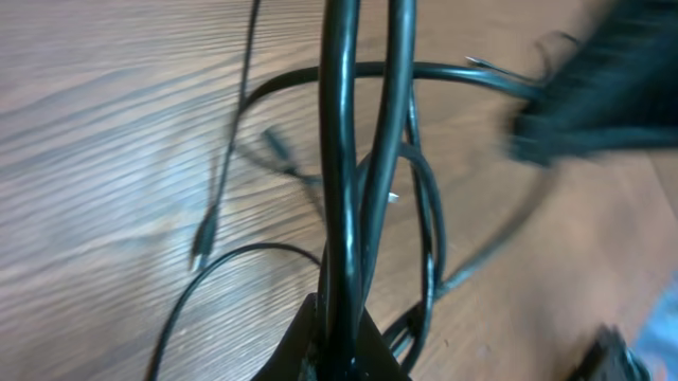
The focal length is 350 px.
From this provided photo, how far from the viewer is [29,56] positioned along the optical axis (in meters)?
0.239

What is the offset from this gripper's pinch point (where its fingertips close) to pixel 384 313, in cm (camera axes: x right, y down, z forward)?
(4.3, 8.4, 23.5)

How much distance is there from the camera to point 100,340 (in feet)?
0.734

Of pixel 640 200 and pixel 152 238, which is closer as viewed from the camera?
pixel 152 238

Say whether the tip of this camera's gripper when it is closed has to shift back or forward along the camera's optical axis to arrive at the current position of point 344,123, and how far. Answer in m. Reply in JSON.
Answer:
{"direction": "back", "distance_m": 0.032}

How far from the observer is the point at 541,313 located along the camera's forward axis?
44.2 cm

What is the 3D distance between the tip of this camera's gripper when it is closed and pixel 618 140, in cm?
11.1

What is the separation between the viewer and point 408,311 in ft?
1.130

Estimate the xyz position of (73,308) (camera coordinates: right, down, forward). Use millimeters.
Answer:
(-173, 76, 221)

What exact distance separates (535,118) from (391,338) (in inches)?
10.76

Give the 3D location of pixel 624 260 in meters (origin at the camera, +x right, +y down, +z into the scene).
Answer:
(0.478, 0.117, 0.573)

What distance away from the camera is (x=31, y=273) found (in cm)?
21.5

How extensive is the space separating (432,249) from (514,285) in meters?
0.138

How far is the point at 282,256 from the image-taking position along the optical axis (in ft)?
0.967

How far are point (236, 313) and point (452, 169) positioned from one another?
29.2cm

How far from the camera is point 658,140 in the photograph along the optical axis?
11.6 centimetres

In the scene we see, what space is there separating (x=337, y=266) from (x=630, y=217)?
2.511 feet

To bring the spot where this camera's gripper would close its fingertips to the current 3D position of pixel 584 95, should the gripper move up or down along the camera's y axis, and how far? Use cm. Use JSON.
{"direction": "up", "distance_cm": 6.3}

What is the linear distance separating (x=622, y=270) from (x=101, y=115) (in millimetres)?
739

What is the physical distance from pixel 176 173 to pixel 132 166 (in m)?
0.030

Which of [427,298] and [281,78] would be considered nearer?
[281,78]

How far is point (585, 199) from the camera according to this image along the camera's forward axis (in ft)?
1.825

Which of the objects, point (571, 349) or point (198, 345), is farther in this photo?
point (571, 349)

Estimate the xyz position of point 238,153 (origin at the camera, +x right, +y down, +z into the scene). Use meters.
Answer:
(-0.087, -0.032, 0.296)

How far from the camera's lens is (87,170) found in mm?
240

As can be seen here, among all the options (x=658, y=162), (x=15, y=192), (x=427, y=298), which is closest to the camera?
(x=15, y=192)

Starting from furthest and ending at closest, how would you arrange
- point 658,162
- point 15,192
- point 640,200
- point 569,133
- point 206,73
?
point 658,162 > point 640,200 > point 206,73 > point 15,192 > point 569,133
